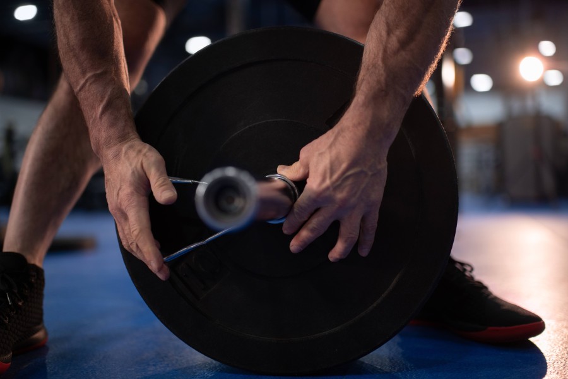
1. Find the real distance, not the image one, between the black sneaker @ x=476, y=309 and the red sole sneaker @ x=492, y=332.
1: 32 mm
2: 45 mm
2
